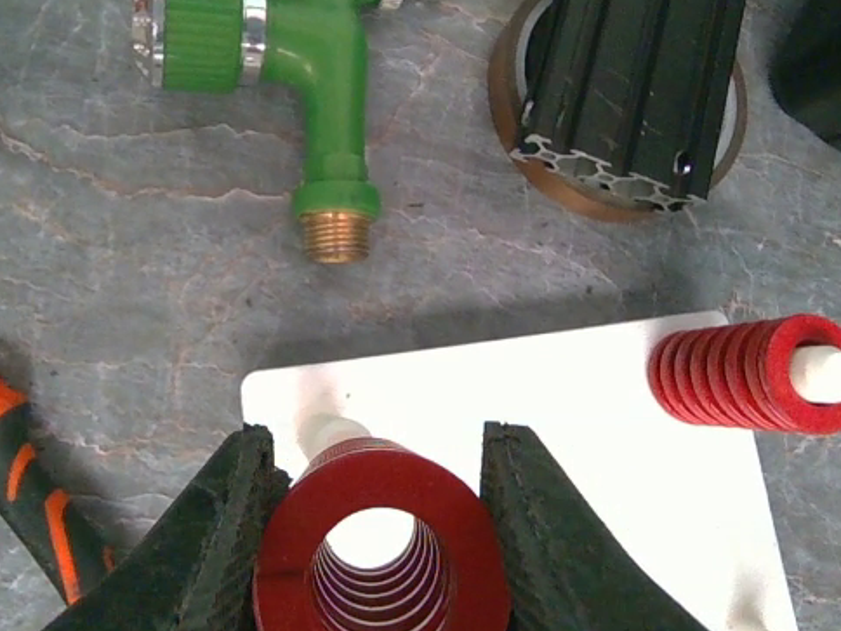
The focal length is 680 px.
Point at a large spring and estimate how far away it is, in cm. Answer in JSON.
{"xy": [379, 482], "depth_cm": 8.3}
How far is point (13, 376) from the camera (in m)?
0.198
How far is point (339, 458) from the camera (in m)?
0.083
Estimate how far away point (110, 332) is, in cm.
20.6
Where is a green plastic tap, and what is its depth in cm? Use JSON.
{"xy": [301, 26], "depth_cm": 20.8}
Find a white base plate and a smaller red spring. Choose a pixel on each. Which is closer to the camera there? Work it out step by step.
White base plate: pixel (553, 409), depth ≈ 21.2 cm
Smaller red spring: pixel (753, 378), depth ≈ 17.1 cm
Depths: 17.1 < 21.2
Answer: smaller red spring
